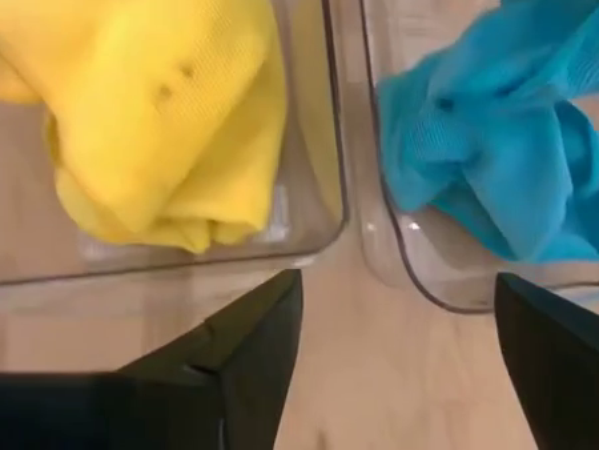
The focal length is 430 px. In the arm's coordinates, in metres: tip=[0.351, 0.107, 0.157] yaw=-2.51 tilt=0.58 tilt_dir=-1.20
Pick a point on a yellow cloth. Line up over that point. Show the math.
Yellow cloth: at (141, 48)
Going straight down, the gripper lands at: (336, 294)
Offset right in the image ≈ -0.094 m
Offset up in the image ≈ 0.101 m
Image right, in the arm's axes = (cos(yaw), sin(yaw)) = (cos(-2.51), sin(-2.51)) = (-0.807, -0.590)
Image up, in the arm's axes = (-sin(yaw), cos(yaw)) = (0.590, -0.807)
Move = offset right × image right + offset up × image up = -0.094 × (-0.807, -0.590) + 0.101 × (0.590, -0.807) = (0.135, -0.026) m
Goal = tip + move = (0.351, 0.107) + (0.135, -0.026) = (0.486, 0.081) m
Length of the move = √(0.135² + (-0.026)²) = 0.137 m
Lined up before moving (within 0.02 m)? 0.137 ≥ 0.02, so no
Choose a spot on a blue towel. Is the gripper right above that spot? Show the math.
Blue towel: at (497, 156)
Going straight down, the gripper lands at: (336, 294)
Offset right in the image ≈ 0.068 m
Offset up in the image ≈ 0.064 m
Image right, in the arm's axes = (cos(yaw), sin(yaw)) = (cos(-2.51), sin(-2.51)) = (-0.807, -0.590)
Image up, in the arm's axes = (-sin(yaw), cos(yaw)) = (0.590, -0.807)
Move = offset right × image right + offset up × image up = 0.068 × (-0.807, -0.590) + 0.064 × (0.590, -0.807) = (-0.017, -0.092) m
Goal = tip + move = (0.351, 0.107) + (-0.017, -0.092) = (0.334, 0.015) m
Length of the move = √((-0.017)² + (-0.092)²) = 0.094 m
Lined up (within 0.02 m)? 0.094 ≥ 0.02, so no
